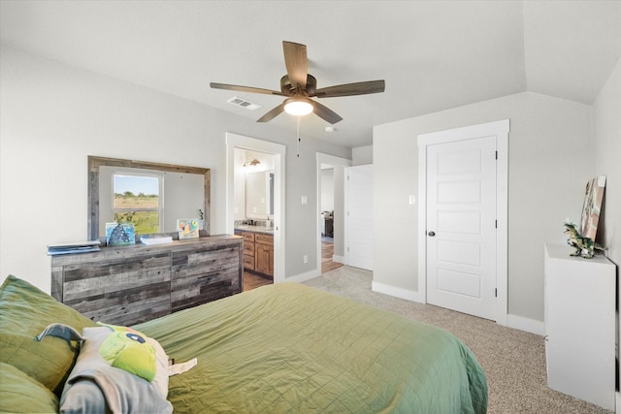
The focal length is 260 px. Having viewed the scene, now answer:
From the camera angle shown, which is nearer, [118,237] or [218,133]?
[118,237]

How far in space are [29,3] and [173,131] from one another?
1410mm

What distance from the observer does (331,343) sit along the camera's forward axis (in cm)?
132

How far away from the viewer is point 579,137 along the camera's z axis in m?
2.54

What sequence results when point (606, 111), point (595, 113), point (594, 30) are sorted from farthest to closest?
point (595, 113)
point (606, 111)
point (594, 30)

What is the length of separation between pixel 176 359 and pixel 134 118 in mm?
2509

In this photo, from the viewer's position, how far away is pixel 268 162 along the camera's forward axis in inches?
227

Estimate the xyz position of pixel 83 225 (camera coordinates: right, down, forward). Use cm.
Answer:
(-211, 17, 241)

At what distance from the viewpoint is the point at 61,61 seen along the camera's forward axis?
227 cm

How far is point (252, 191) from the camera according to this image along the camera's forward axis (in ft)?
19.8

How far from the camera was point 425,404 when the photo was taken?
1017mm

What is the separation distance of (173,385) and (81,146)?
2455mm

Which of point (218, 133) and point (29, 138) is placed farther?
point (218, 133)

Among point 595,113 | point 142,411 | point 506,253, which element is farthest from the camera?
point 506,253

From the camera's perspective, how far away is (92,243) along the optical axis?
219 cm

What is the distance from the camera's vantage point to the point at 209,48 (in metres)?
2.10

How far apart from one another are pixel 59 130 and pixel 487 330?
464 centimetres

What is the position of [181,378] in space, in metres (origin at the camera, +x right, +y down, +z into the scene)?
(-0.51, 0.68, 1.03)

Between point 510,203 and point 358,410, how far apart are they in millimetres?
2996

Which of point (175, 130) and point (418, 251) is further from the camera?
point (418, 251)

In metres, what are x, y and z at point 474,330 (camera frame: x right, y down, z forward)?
(1.79, 1.34, 2.82)

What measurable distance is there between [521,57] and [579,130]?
1119 millimetres

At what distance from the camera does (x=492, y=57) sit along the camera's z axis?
213 centimetres
